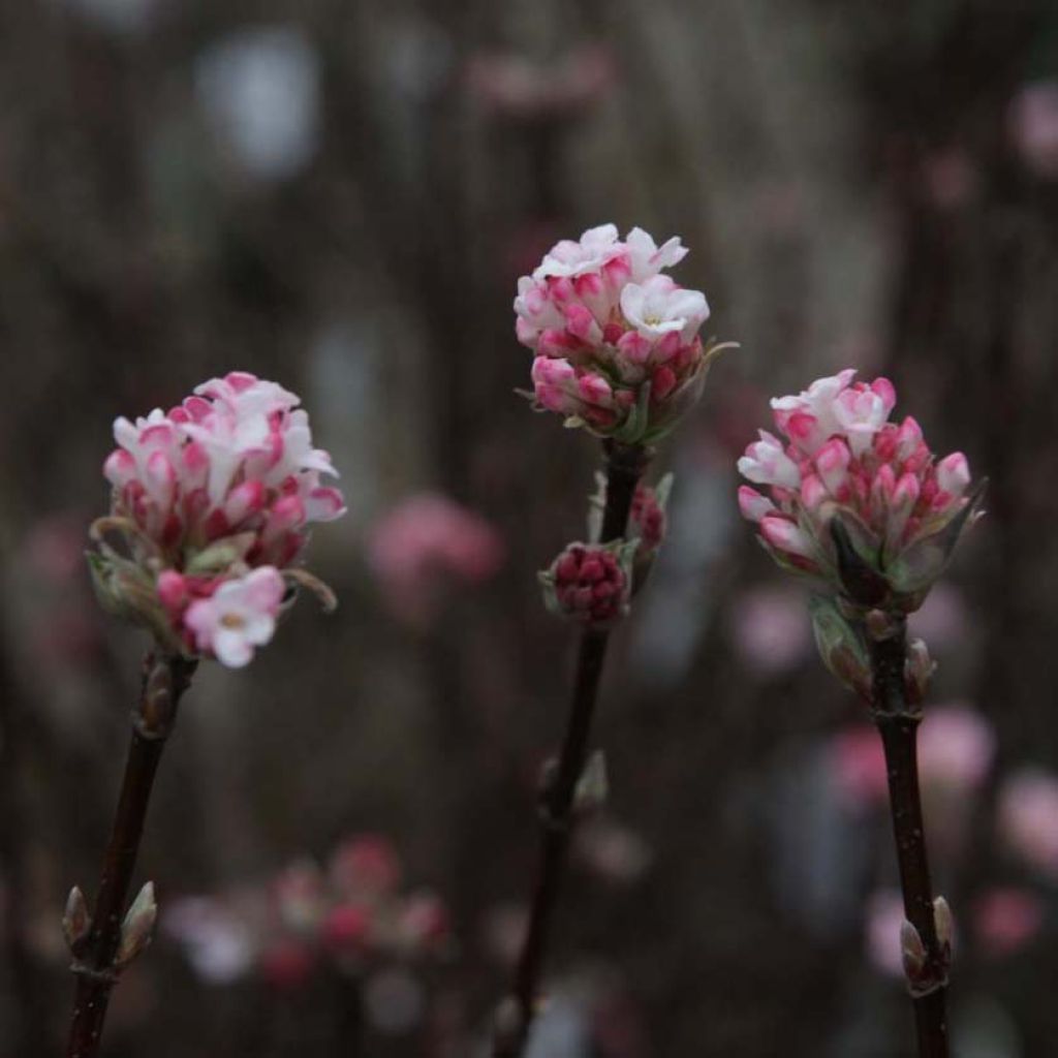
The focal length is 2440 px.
Verify: width of the flower bud at pixel (x=857, y=495) > 2 inches? Format: JSON
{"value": false}
What's the grasp width for the pointed bud scale at pixel (x=840, y=646)? [inches] Format: JSON
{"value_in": 0.2}
Give me a length estimate for the pointed bud scale at pixel (x=840, y=646). [inches] Format: JSON
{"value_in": 0.6}
Not the length, the width: how wide is the viburnum flower at pixel (x=212, y=518)? [inches] Format: JSON
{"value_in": 1.3}
Could you tell me how long the unopened bud at pixel (x=136, y=927) is in the real world? [inches] Format: JSON
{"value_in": 0.5}
narrower than 1 inch, the pink bud at pixel (x=587, y=584)? Format: JSON
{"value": true}
